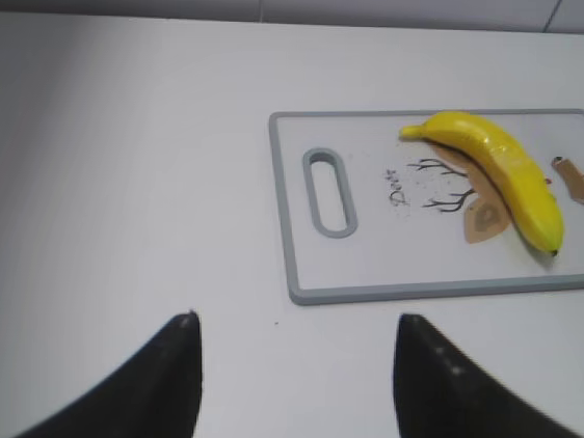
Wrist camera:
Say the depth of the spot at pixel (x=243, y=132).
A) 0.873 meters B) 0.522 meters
B

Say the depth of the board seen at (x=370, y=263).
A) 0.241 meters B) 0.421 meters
B

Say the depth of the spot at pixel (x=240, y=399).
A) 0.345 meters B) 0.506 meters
A

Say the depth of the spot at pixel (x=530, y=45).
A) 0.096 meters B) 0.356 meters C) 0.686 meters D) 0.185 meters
C

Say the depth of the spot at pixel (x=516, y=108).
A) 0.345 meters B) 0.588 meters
B

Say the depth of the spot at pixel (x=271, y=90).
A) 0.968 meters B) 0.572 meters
B

